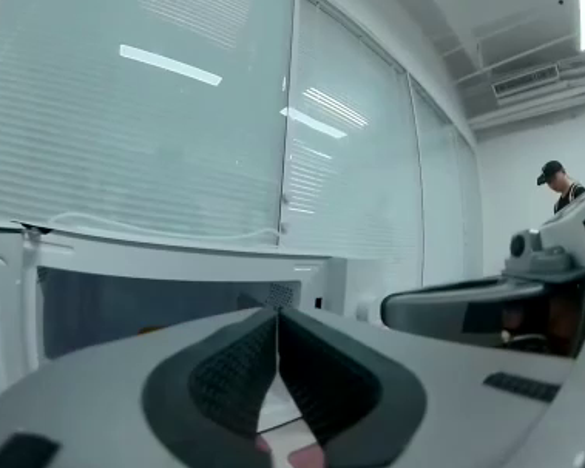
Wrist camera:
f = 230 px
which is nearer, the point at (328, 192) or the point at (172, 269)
the point at (172, 269)
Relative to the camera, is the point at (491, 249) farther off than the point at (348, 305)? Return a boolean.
true
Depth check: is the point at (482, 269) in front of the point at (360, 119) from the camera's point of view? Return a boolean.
false
